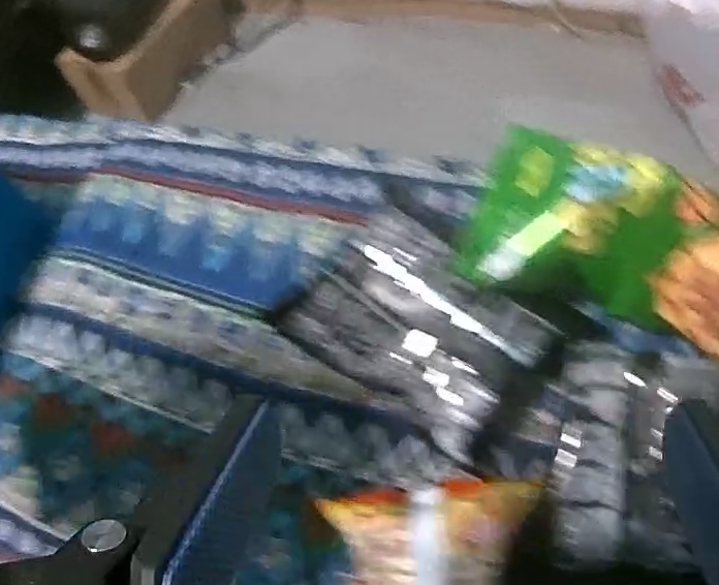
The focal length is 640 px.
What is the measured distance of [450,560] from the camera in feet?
0.61

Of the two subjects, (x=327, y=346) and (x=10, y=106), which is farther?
(x=10, y=106)

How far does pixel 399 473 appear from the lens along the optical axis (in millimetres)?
249

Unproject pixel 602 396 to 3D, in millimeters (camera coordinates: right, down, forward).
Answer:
(84, 38, 211)

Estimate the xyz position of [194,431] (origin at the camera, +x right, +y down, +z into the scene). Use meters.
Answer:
(-0.074, 0.061, 0.272)

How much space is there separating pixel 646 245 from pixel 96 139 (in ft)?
1.02

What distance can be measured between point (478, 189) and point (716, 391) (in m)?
0.13

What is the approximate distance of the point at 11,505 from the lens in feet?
0.86

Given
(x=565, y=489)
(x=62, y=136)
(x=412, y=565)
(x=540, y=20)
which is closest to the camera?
(x=412, y=565)

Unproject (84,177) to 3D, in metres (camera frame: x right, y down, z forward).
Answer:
(-0.166, -0.064, 0.350)

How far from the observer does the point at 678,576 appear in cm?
19.1

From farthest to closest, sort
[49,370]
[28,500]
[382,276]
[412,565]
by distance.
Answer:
[49,370]
[28,500]
[382,276]
[412,565]

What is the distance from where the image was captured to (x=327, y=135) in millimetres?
826

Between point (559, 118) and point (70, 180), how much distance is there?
0.60m

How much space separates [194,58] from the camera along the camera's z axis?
3.093 ft

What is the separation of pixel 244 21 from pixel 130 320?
0.83m

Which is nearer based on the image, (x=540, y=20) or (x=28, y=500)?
(x=28, y=500)

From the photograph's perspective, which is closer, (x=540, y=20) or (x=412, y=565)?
(x=412, y=565)

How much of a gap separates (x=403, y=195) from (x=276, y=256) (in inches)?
2.56

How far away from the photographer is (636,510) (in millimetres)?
197

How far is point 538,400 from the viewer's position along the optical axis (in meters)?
0.22

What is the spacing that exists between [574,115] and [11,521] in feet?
2.39

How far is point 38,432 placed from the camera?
0.28 m
